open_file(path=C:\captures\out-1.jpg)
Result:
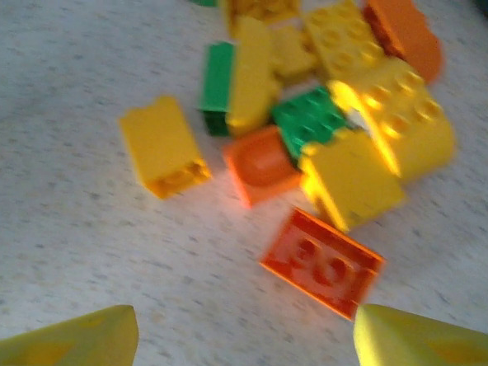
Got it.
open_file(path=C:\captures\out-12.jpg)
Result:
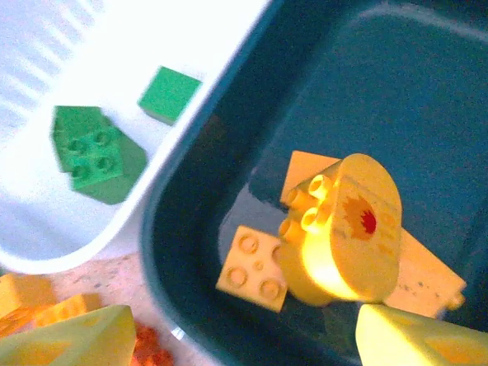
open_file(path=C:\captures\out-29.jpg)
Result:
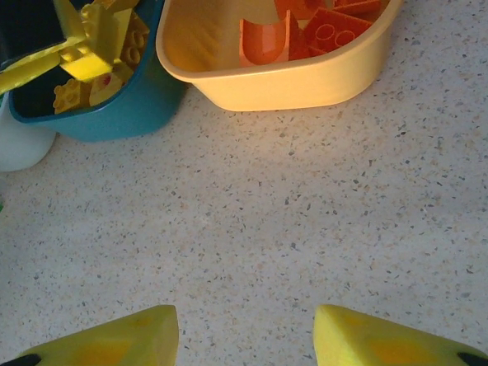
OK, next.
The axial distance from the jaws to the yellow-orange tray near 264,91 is 156 millimeters.
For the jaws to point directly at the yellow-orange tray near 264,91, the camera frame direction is up.
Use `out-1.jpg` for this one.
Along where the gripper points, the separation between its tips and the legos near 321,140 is 89 millimeters.
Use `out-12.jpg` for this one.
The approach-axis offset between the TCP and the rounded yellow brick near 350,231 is 38 millimeters.
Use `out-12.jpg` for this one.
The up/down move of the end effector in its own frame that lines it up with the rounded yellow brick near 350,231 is 7 millimeters up.
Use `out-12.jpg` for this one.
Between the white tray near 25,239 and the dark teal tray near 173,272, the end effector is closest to the dark teal tray.
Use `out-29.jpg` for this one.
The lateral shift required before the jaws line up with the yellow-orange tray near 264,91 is 14 millimeters right.
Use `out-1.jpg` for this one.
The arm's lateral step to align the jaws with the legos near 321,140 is 39 millimeters right.
